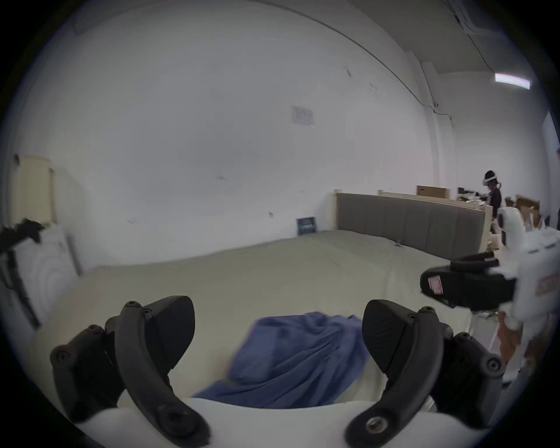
estimated depth of the surface at (367, 127)	1.538 m
camera-nearest of the surface at (265, 222) and the surface at (416, 224)	the surface at (416, 224)
range delta the surface at (237, 154) minus the surface at (302, 325)	0.645 m
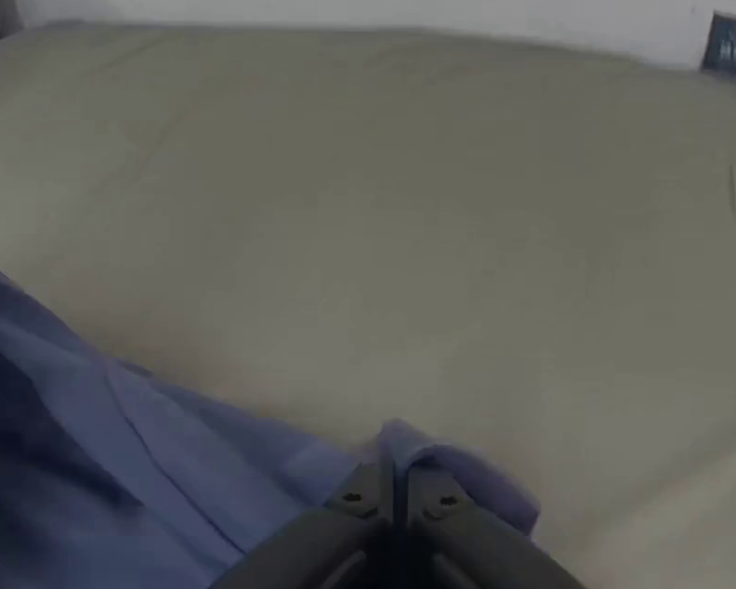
estimated depth of the surface at (602, 5)	0.893 m
camera-nearest of the surface at (698, 163) and the surface at (382, 27)	the surface at (698, 163)
range delta the surface at (705, 96) minus the surface at (278, 129)	0.135 m
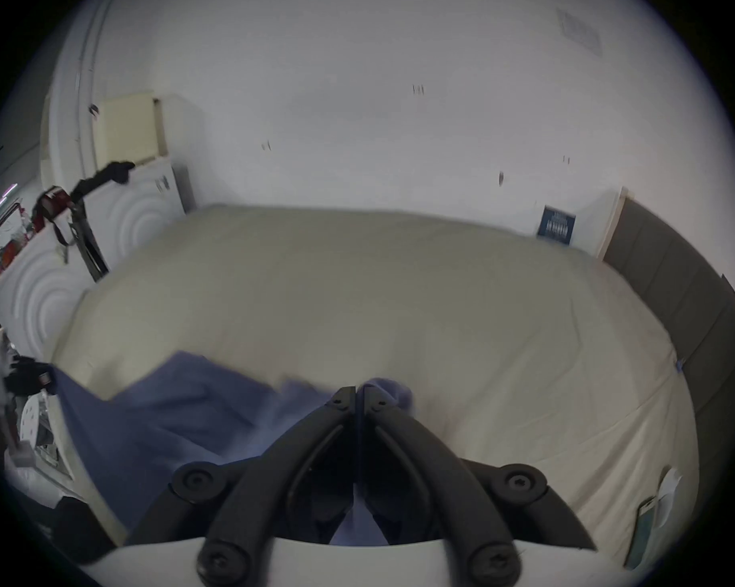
estimated depth of the surface at (402, 285)	0.459 m
camera-nearest of the surface at (422, 252) and the surface at (223, 297)	the surface at (223, 297)
